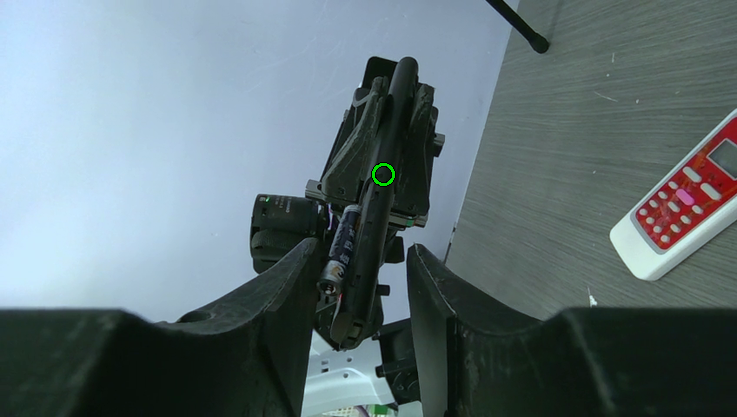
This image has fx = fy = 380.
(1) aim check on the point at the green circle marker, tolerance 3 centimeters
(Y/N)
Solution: Y
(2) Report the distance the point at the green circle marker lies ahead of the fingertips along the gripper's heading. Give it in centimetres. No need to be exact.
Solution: ~3 centimeters
